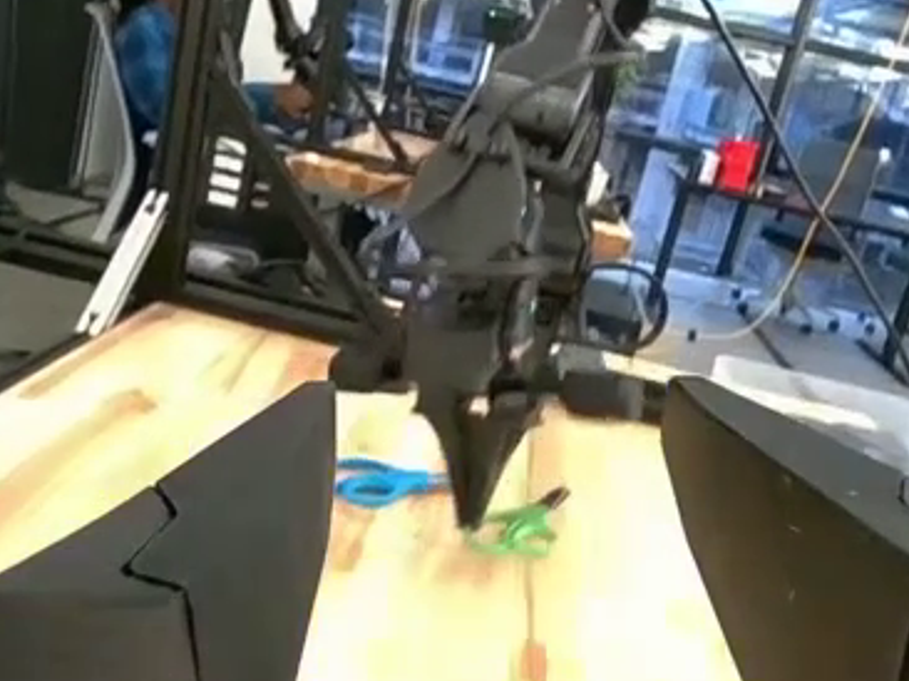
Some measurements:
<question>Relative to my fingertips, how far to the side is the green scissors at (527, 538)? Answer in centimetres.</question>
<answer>4.3 to the right</answer>
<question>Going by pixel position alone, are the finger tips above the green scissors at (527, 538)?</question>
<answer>yes</answer>
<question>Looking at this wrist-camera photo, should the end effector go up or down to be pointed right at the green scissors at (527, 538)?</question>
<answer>down</answer>
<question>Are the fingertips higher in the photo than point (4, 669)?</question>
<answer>yes</answer>
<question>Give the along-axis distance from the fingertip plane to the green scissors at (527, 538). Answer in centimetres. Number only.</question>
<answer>34.1</answer>
